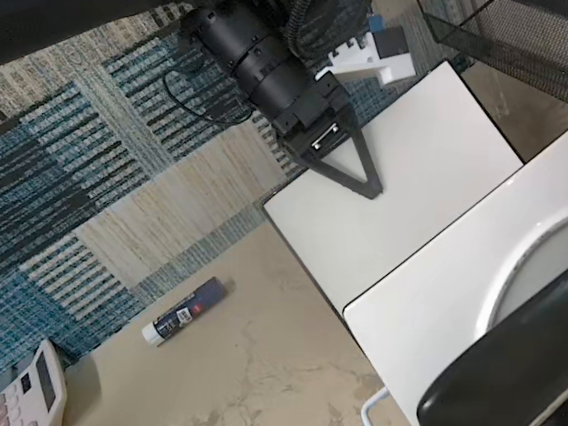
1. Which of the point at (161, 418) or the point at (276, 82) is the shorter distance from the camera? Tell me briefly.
the point at (276, 82)
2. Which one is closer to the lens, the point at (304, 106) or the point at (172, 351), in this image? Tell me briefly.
Closer: the point at (304, 106)
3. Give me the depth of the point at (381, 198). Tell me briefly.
I'd say 499 millimeters.
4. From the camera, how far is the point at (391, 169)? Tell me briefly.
Close to 499 millimeters.
